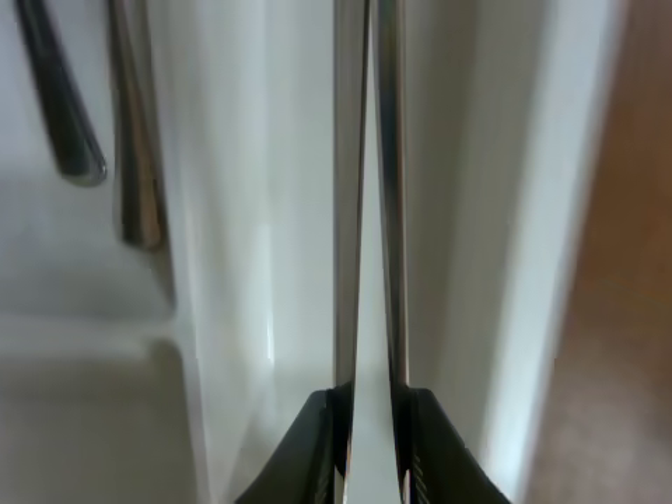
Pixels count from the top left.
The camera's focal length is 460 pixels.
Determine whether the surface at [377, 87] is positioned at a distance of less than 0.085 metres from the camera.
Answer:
no
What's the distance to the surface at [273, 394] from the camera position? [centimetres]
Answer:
~21.1 centimetres
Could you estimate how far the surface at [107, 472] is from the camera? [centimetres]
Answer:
~23.5 centimetres
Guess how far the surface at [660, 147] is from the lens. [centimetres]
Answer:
~15.6 centimetres
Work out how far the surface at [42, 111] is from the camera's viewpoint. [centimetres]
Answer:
~17.7 centimetres
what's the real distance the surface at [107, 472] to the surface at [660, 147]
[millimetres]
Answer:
~287 millimetres
